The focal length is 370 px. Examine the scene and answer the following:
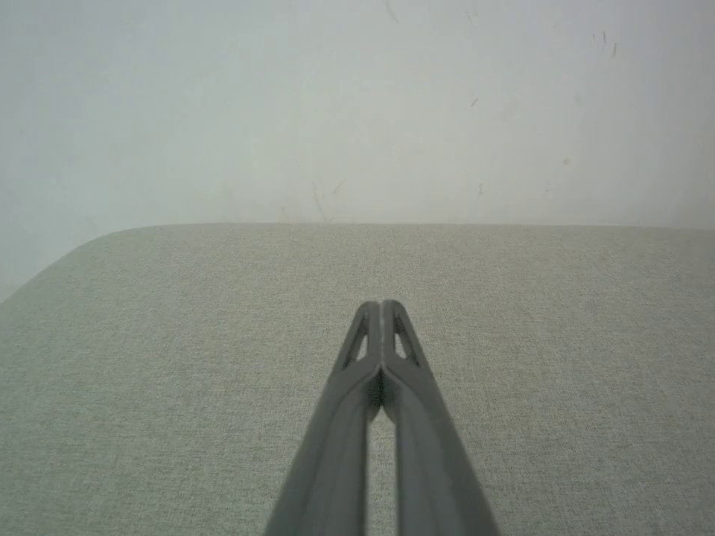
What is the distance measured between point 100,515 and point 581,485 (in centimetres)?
24.3

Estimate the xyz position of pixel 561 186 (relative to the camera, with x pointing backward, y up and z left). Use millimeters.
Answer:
(-569, 133, -331)

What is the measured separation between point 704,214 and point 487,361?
62.5 cm

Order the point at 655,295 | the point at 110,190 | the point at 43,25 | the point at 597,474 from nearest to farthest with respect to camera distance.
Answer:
the point at 597,474 → the point at 655,295 → the point at 43,25 → the point at 110,190

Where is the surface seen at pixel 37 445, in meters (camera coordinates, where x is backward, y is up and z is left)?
(-0.228, -0.104, 0.187)

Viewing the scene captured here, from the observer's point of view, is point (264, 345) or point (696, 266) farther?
point (696, 266)

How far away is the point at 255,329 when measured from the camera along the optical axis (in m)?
0.291

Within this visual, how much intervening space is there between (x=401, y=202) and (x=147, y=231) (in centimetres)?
36.5

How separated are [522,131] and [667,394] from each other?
428 millimetres

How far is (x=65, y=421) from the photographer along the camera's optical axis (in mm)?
240

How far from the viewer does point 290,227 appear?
477 mm

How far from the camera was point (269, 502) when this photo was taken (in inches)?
7.47

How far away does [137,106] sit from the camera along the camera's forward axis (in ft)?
1.852

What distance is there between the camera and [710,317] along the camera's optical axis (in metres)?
0.266

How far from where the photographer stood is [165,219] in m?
0.675

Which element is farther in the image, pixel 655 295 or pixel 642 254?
pixel 642 254

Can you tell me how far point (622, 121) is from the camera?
19.74 inches

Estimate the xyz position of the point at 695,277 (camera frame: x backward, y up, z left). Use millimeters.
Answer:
(-316, -9, -320)

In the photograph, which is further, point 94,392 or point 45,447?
point 94,392

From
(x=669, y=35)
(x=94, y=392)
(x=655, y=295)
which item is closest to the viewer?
(x=94, y=392)

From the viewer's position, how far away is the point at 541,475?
185 millimetres

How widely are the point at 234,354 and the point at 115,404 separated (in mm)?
75

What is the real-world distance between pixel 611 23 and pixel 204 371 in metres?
0.608
